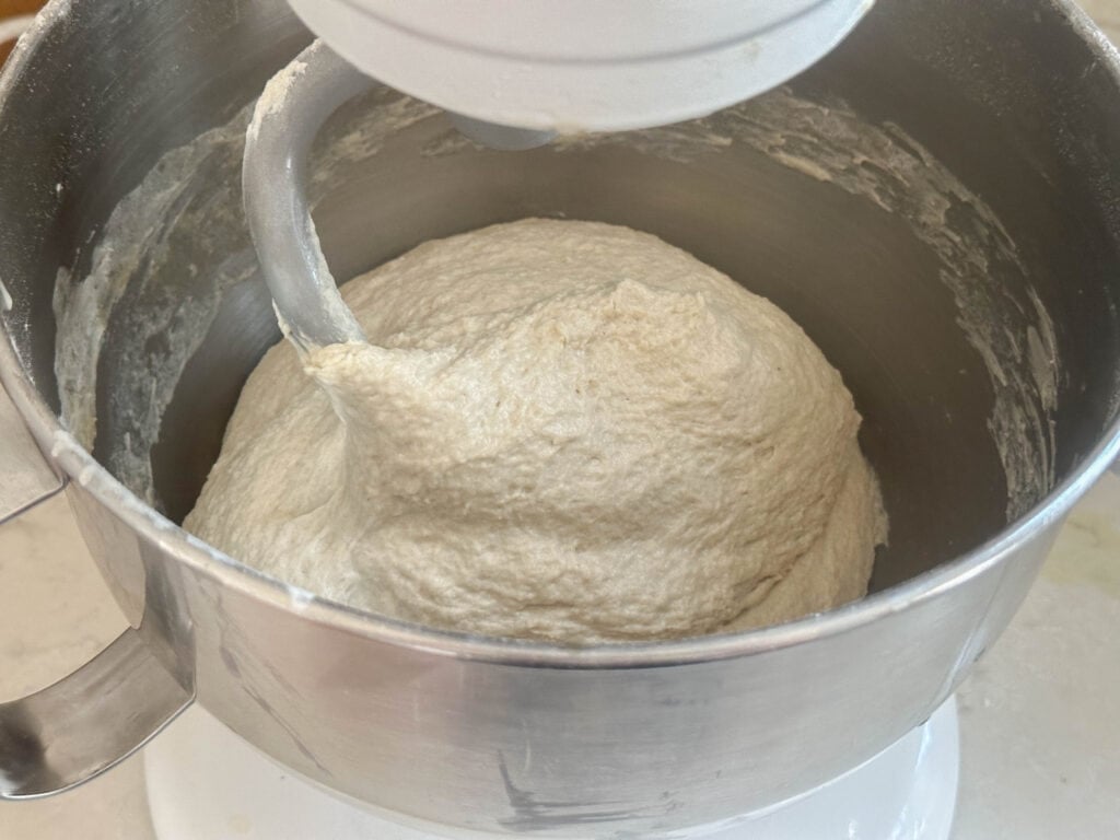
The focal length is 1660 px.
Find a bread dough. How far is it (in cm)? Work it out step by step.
Location: (556, 450)
Endpoints: (225, 438), (864, 461)
Apparent size = sqrt((864 - 225)^2 + (461 - 438)^2) = 639 px
Physical size ≈ 17.0 cm
Depth = focal length * physical size / apparent size = 1660 * 17.0 / 639 = 44.2 cm
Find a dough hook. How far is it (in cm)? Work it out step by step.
Location: (289, 195)
Endpoints: (284, 331), (345, 62)
Apparent size = sqrt((345 - 284)^2 + (331 - 62)^2) = 276 px
Physical size ≈ 6.2 cm
Depth = focal length * physical size / apparent size = 1660 * 6.2 / 276 = 37.3 cm
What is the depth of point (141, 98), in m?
0.412
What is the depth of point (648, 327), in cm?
44.3
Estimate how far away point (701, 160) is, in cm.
48.5
